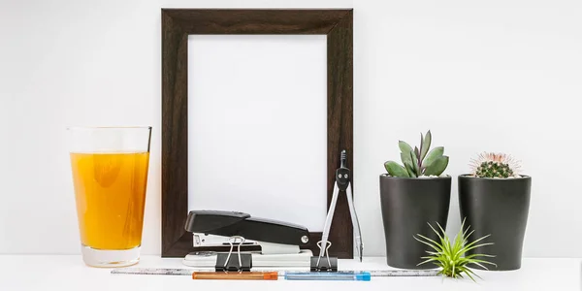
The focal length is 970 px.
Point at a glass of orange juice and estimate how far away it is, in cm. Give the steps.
Position in the image: (110, 191)
Edge pixels: (109, 127), (111, 266)
Apparent size = √((111 - 109)² + (266 - 127)²) = 139 px
True size ≈ 13.5 cm
Distance from the camera = focal length · true size / apparent size = 970 · 13.5 / 139 = 94.2 cm
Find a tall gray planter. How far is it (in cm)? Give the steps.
Position in the image: (497, 216)
Edge pixels: (487, 177), (509, 270)
Apparent size = √((509 - 487)² + (270 - 177)²) = 96 px
True size ≈ 9.1 cm
Distance from the camera = focal length · true size / apparent size = 970 · 9.1 / 96 = 91.9 cm
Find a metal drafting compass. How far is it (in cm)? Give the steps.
Position in the image: (328, 221)
Edge pixels: (329, 269), (344, 149)
Apparent size = √((344 - 329)² + (269 - 149)²) = 121 px
True size ≈ 12.1 cm
Distance from the camera = focal length · true size / apparent size = 970 · 12.1 / 121 = 97.0 cm
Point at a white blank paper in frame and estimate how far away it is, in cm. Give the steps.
Position in the image: (258, 126)
Edge pixels: (248, 35), (270, 217)
Apparent size = √((270 - 248)² + (217 - 35)²) = 183 px
True size ≈ 19.1 cm
Distance from the camera = focal length · true size / apparent size = 970 · 19.1 / 183 = 101.2 cm
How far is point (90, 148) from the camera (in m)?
0.95
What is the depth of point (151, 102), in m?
1.01
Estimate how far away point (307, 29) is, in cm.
100.5
